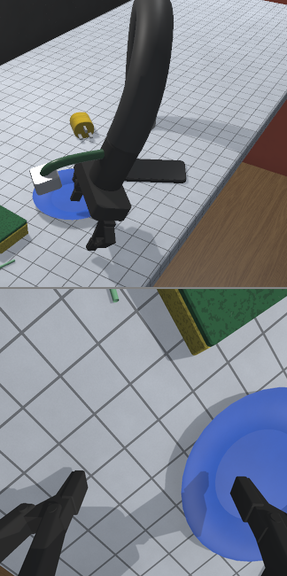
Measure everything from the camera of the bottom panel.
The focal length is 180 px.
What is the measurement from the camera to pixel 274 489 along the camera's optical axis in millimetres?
156

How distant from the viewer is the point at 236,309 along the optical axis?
0.325ft

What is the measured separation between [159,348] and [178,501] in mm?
120

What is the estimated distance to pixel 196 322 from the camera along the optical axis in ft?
0.33

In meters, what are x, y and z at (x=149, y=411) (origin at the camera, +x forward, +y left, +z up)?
(0.134, -0.005, 0.016)

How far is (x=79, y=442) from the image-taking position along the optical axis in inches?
5.17

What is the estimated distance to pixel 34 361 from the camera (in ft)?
0.39

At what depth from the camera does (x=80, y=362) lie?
0.12 meters

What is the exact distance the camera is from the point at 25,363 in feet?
0.39

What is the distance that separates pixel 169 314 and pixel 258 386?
0.284 ft

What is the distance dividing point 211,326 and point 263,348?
6.4cm

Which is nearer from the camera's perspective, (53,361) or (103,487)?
(53,361)

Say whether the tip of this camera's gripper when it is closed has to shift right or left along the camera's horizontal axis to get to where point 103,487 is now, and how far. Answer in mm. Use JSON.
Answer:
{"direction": "left", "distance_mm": 41}

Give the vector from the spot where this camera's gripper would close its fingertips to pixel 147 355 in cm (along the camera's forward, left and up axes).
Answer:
(0.6, 0.7, 8.6)

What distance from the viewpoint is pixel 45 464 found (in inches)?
5.17

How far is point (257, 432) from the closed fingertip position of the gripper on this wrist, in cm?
9.0

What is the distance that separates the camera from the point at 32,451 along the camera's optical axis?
0.13 m

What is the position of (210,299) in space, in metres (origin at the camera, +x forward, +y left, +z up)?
(0.096, -0.036, 0.071)

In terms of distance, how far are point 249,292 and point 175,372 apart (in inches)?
2.26

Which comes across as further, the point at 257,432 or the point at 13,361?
the point at 257,432

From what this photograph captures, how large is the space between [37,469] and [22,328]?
9.4cm

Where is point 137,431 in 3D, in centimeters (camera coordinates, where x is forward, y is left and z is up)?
(13.5, 0.4, 0.1)
